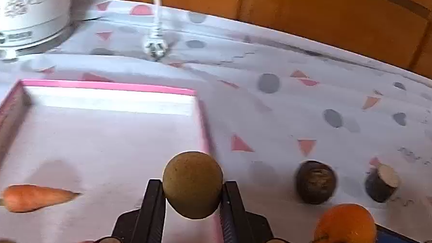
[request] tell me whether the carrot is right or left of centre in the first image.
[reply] left
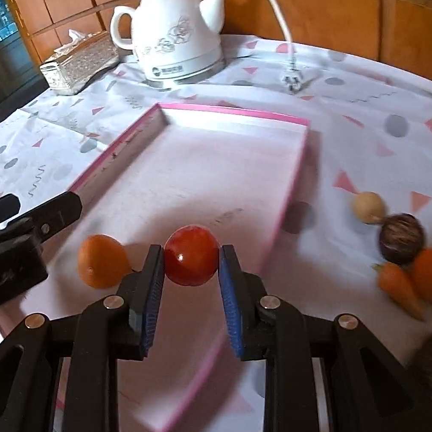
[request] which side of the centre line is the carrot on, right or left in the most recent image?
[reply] right
